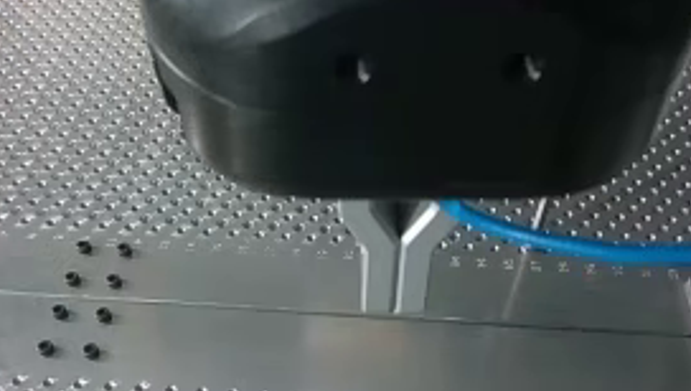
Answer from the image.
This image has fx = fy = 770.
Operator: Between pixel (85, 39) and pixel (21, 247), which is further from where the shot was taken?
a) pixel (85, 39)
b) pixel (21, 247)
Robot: a)
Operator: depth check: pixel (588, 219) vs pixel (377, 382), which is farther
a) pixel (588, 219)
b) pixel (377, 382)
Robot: a)
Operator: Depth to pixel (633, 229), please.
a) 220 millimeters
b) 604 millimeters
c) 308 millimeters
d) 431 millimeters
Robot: b)
